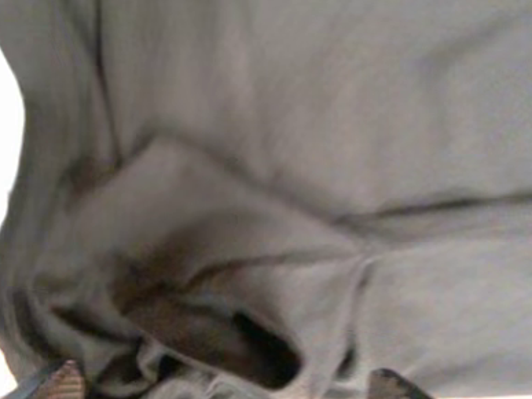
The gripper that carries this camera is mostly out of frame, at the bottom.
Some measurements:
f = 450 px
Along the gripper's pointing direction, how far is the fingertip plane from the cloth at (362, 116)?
15 centimetres
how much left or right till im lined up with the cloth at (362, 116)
7 centimetres to the right
